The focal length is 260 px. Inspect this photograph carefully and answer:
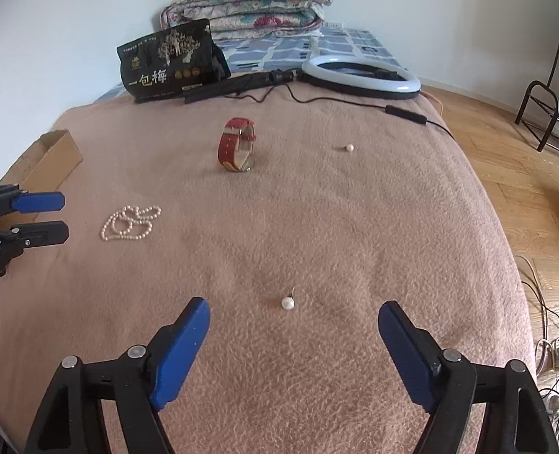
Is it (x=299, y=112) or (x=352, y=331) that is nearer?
(x=352, y=331)

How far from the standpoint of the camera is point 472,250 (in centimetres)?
19.1

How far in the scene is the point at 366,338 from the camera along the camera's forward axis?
0.515 feet

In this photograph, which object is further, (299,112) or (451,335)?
(299,112)

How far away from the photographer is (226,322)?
0.566 feet

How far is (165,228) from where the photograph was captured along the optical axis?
0.230m

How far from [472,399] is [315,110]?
38.9 cm

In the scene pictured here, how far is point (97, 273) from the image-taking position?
20.3cm

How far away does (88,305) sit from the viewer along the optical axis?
7.15 inches

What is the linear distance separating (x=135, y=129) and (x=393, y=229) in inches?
17.14

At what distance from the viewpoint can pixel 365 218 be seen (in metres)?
0.222

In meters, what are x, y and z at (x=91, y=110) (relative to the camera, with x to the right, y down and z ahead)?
(-0.521, -0.319, 0.513)

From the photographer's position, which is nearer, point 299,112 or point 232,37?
point 299,112

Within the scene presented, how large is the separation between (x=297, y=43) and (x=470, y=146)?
84.1 centimetres

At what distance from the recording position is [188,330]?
8.6 centimetres

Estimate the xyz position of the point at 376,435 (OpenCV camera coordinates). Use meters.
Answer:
(0.059, 0.132, 0.114)

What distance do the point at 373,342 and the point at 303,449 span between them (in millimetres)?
87
